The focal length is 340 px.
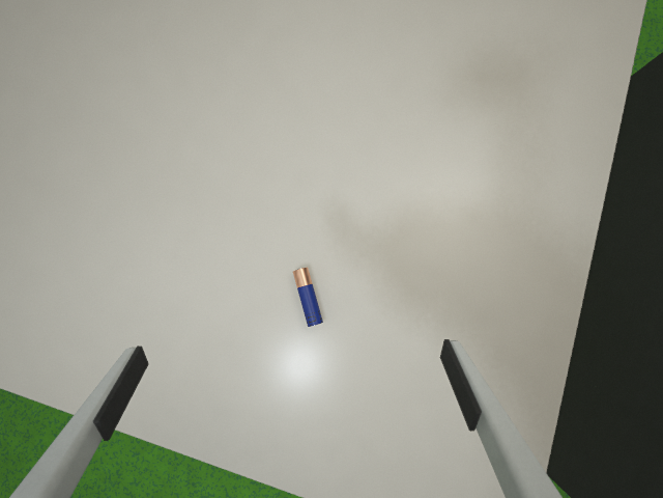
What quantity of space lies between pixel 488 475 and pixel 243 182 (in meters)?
0.427

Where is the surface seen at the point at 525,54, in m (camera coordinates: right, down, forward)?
(0.233, -0.234, 0.419)

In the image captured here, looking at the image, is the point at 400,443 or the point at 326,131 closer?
the point at 400,443

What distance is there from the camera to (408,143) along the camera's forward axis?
16.31 inches

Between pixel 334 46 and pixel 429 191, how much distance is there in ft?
0.726

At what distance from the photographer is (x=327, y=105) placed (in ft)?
1.398

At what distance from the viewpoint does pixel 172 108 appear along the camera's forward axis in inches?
17.25

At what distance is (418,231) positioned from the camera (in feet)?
1.318

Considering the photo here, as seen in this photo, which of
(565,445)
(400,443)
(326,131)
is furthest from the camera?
(565,445)

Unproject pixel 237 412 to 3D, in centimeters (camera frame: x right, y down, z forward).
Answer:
(-10.7, 18.7, 39.0)

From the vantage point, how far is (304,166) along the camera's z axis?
0.419 meters

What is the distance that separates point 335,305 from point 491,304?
6.88 inches

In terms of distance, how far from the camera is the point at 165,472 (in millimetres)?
1244

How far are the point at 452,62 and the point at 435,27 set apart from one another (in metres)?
0.051

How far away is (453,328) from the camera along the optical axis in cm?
38.7

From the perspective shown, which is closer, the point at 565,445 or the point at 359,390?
the point at 359,390

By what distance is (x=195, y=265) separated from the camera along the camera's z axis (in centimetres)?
41.3
